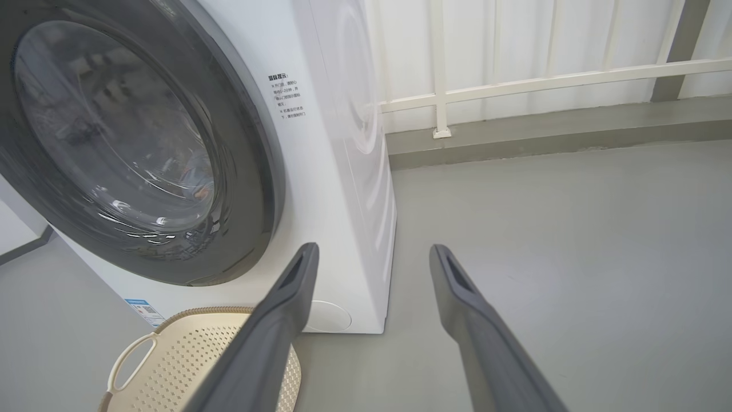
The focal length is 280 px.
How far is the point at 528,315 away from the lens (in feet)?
1.856

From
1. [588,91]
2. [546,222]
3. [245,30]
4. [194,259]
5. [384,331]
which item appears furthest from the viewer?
[588,91]

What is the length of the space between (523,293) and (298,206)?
519 mm

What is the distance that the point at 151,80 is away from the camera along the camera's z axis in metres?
0.314

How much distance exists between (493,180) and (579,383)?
0.706 metres

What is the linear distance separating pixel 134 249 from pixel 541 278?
31.84 inches

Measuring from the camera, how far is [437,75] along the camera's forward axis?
1132mm

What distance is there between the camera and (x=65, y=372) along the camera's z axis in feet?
2.168

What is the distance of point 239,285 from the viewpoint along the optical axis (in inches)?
20.75

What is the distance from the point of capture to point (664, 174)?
32.89 inches

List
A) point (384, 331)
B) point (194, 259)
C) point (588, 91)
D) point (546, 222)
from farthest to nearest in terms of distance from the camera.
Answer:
point (588, 91) > point (546, 222) > point (384, 331) > point (194, 259)

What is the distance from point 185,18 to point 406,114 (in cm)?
115.8

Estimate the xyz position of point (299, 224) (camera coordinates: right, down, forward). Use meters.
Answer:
(-0.099, -0.004, 0.414)

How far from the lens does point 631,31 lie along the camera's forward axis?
0.961 m

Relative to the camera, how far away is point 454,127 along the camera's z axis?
1293 mm

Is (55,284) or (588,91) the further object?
(588,91)

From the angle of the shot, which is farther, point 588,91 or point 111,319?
point 588,91

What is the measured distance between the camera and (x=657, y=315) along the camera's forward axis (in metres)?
0.509

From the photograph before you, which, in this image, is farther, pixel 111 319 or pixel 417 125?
pixel 417 125

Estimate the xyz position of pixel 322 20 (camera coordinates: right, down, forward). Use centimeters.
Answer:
(-5.1, -24.2, 32.4)

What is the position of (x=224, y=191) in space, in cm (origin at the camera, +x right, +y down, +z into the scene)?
(-18.4, -4.7, 36.2)

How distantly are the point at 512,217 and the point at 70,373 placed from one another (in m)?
1.244

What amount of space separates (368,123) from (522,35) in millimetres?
937
